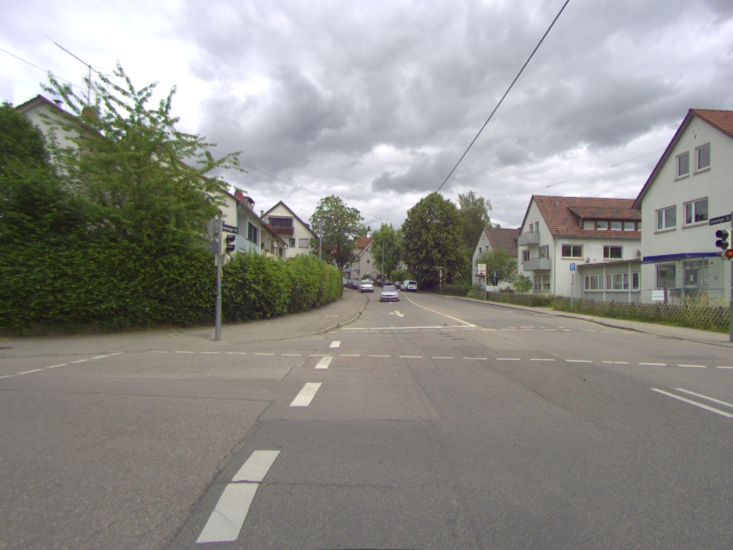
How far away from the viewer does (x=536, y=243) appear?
4728cm

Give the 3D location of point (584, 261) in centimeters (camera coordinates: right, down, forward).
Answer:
(2089, -125, 4294)

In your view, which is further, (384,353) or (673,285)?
(673,285)

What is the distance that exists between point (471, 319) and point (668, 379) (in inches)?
434

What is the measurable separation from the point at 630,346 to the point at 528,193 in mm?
40240

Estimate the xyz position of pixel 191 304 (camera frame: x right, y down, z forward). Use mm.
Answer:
(-6347, 1012, 16447)

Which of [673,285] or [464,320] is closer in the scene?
[464,320]

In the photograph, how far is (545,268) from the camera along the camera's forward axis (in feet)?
147

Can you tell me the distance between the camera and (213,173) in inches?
632

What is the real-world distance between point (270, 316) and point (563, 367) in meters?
14.2

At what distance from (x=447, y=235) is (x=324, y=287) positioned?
46.4 metres

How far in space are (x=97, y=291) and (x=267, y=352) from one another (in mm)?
7070

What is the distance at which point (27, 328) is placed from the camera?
13507 millimetres

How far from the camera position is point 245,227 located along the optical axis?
32.9 meters

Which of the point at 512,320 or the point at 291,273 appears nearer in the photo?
the point at 512,320

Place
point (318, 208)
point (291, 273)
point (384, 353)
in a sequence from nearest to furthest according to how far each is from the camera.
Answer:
point (384, 353)
point (291, 273)
point (318, 208)

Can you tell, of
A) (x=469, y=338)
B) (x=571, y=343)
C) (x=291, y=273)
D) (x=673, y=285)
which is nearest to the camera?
(x=571, y=343)

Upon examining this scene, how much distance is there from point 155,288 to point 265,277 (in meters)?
4.94

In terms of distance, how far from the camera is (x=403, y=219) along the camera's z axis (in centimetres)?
7547

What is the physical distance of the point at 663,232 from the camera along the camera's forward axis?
26.5 meters

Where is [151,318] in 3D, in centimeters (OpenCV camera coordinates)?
(-732, 141, 1544)

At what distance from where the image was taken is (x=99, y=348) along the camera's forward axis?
11503 millimetres

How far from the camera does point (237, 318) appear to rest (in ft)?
60.8
